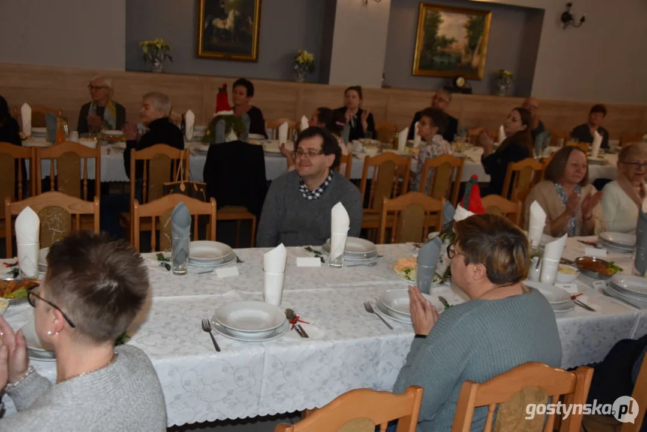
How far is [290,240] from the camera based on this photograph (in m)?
3.30

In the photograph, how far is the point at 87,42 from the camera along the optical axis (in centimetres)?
684

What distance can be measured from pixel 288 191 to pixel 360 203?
1.33 ft

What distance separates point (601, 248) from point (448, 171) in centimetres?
170

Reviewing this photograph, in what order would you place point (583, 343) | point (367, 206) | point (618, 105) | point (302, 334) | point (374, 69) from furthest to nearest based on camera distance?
point (618, 105)
point (374, 69)
point (367, 206)
point (583, 343)
point (302, 334)

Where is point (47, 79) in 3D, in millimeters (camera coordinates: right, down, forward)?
(-3155, -1557, 6738)

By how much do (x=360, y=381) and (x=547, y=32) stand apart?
8739 millimetres

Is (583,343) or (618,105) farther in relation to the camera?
(618,105)

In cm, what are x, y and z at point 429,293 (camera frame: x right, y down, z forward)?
(44, 32, 245)

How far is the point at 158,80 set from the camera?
717 cm

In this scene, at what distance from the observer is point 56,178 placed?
13.8ft

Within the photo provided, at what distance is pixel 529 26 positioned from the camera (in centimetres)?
950

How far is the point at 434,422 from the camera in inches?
71.2

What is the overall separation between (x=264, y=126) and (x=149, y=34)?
2.39m

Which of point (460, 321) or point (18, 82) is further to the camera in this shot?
point (18, 82)

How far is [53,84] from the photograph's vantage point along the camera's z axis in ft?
22.2

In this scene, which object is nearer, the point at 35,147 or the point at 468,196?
the point at 468,196

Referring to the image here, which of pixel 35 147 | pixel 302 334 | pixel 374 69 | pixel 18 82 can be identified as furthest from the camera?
pixel 374 69

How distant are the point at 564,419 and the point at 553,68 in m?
8.90

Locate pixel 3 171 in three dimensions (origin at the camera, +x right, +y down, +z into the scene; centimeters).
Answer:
(-196, -27, 361)

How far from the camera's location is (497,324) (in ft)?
5.41

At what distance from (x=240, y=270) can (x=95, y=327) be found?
1231mm

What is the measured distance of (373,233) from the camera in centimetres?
494
